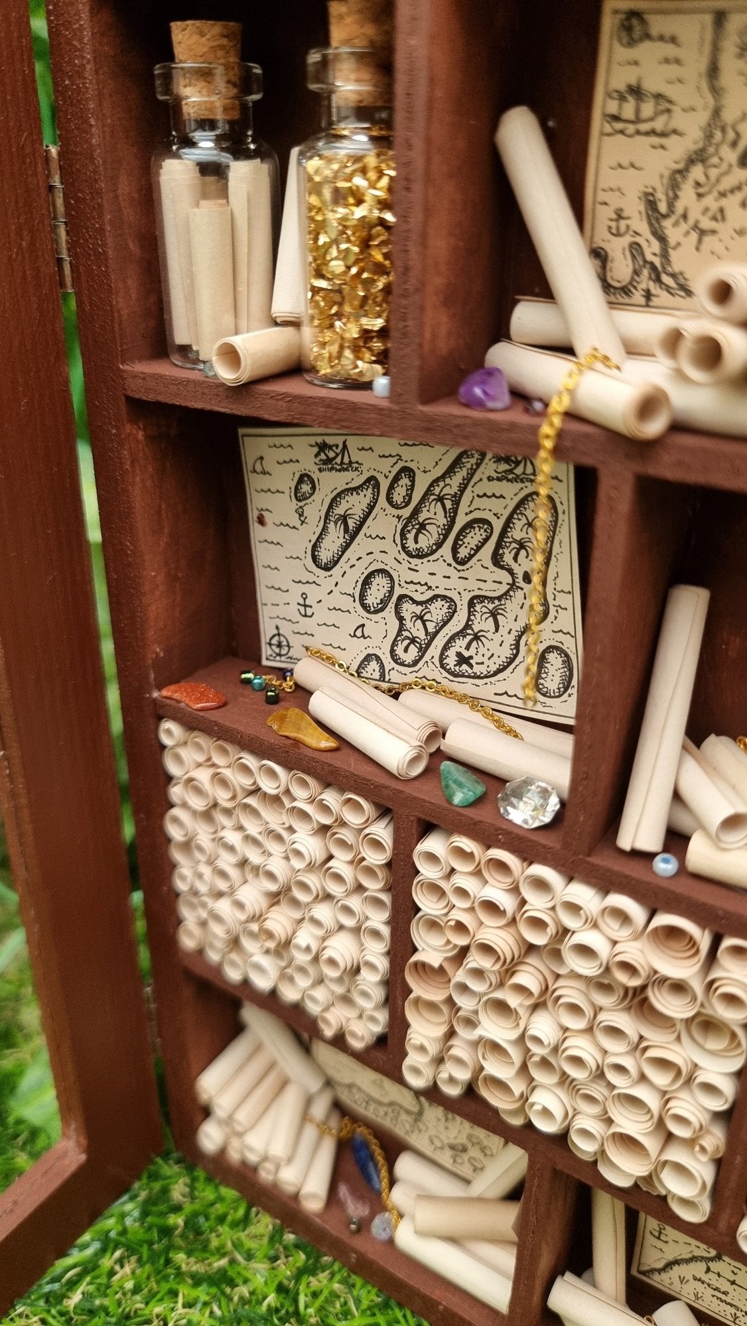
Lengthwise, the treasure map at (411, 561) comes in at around 6 cm.
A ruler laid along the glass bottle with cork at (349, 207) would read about 5 cm.
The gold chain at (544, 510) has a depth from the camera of 18 cm.
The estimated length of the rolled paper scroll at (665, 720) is 4 cm.
